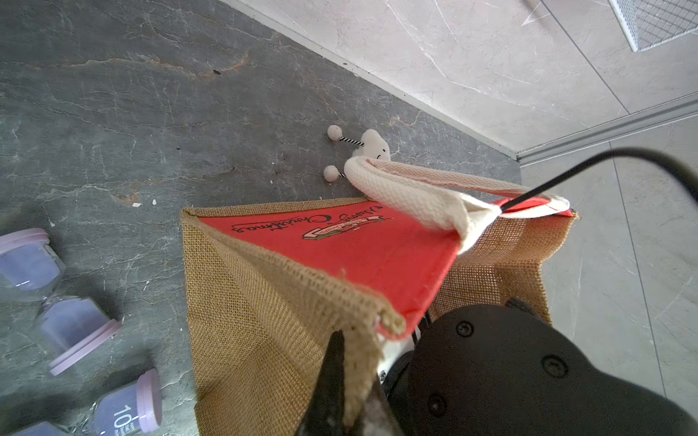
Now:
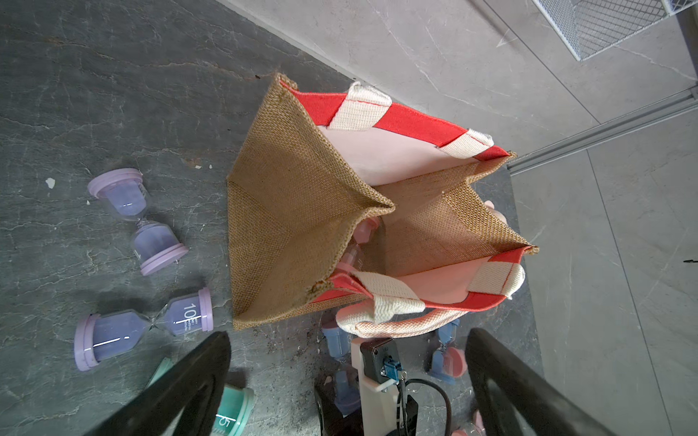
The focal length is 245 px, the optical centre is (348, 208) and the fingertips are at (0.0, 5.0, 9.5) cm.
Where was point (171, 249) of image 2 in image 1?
[95, 335]
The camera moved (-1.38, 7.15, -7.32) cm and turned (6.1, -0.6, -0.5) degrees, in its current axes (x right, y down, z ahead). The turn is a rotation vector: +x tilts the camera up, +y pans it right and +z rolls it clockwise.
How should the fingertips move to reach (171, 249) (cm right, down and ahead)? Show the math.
Match in image 1: (95, 335)
Lens distortion: small
Without the rotation = (95, 335) rotated by (-6.1, 0.6, 0.5) degrees = (83, 366)
Parallax in y = 366 − 249 = 117 px
Pixels from centre = 366 − 208 = 158 px
Depth = (focal length × move down − pixels from centre × move ahead) / parallax = (245 × 7.15 − 158 × (-7.32)) / 117 = (1751.75 − (-1156.56)) / 117 = 2908.31 / 117 = 24.9 cm
Right of the camera ≈ -18.1 cm
Down from the camera ≈ 3.9 cm
Offset = (right, down, depth) − fingertips = (-18.1, 3.9, 24.9) − (0.0, 5.0, 9.5) = (-18.1, -1.1, 15.4) cm
Between the fingers? no
